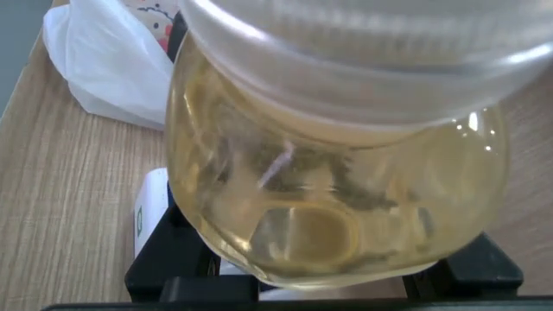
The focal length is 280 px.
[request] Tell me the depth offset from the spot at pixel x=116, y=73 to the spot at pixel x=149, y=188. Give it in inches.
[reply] -2.0 inches
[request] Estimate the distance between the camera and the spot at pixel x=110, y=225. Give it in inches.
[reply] 7.6 inches
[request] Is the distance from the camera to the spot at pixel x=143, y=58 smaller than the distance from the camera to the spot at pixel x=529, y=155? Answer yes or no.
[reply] yes
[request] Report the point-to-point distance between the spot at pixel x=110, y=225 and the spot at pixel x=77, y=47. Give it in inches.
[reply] 5.6 inches
